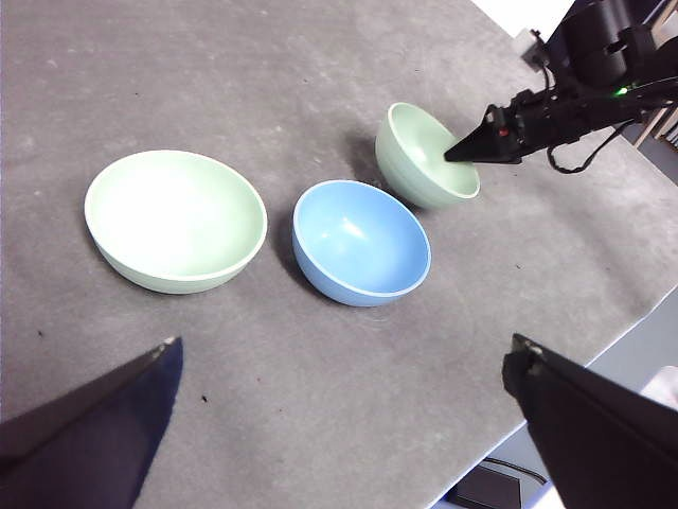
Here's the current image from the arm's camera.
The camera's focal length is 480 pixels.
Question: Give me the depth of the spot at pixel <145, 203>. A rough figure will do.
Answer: approx. 0.42m

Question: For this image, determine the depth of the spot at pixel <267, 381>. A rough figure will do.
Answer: approx. 0.39m

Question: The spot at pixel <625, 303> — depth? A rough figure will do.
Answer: approx. 0.62m

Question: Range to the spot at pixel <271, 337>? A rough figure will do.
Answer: approx. 0.41m

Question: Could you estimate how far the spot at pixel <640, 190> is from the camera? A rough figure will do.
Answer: approx. 0.83m

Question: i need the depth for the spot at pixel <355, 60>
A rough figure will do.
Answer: approx. 0.76m

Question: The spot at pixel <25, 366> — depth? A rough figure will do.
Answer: approx. 0.33m

